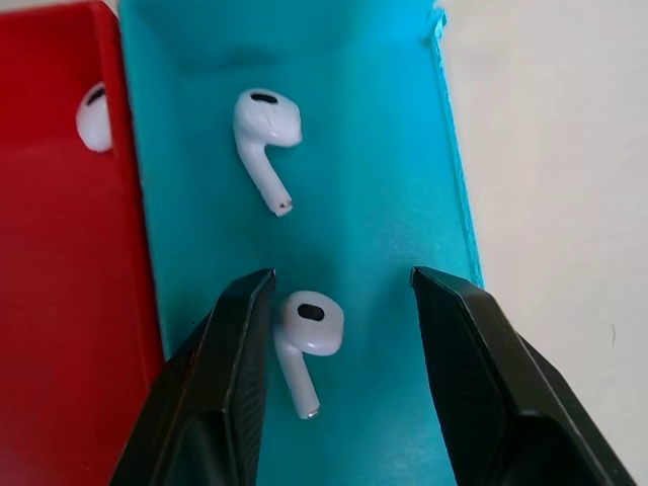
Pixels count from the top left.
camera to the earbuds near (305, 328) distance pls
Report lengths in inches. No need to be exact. Looks like 4 inches.
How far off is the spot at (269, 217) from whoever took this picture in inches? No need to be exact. Its depth is about 4 inches.
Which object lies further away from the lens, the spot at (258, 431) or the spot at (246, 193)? The spot at (246, 193), it's more distant.
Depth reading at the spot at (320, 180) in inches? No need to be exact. The camera is 4 inches from the spot at (320, 180).
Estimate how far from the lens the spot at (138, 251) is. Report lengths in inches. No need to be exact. Maybe 3 inches.
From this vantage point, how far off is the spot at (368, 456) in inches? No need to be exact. It's 4 inches away.
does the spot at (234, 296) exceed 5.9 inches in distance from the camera No.
